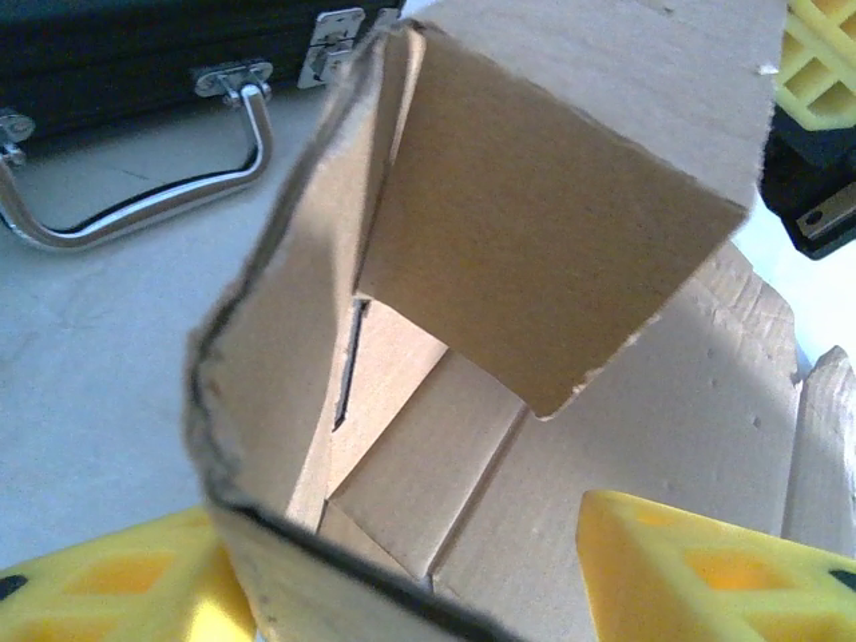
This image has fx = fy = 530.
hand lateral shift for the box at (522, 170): 1.3 centimetres right
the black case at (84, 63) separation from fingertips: 17.5 centimetres
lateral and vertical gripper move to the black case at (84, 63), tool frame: 10.7 centimetres left and 7.4 centimetres up
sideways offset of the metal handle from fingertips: 9.9 centimetres left
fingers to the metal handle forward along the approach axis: 12.7 centimetres
